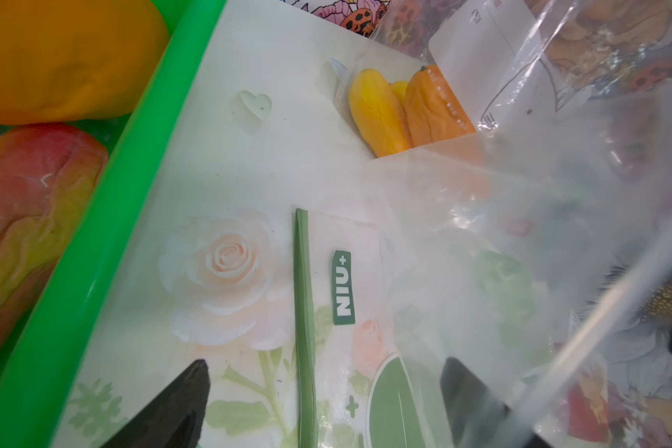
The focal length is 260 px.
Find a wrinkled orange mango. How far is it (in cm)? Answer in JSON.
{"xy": [436, 118], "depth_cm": 27.6}
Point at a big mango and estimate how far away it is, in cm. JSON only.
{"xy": [30, 178], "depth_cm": 12.7}
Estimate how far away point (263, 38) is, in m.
0.32
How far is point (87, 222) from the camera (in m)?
0.10
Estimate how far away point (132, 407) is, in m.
0.16
